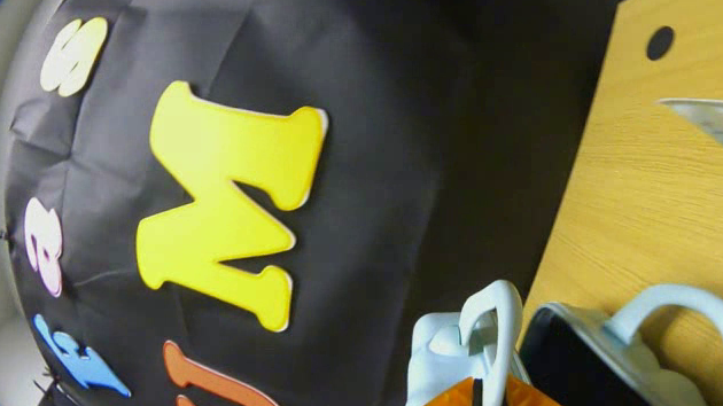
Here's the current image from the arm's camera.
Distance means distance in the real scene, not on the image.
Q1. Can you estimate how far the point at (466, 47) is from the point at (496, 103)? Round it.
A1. 10 cm.

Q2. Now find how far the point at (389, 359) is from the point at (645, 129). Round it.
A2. 50 cm.

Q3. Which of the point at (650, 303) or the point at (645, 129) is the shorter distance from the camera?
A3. The point at (650, 303).

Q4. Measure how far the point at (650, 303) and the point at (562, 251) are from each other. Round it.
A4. 24 cm.

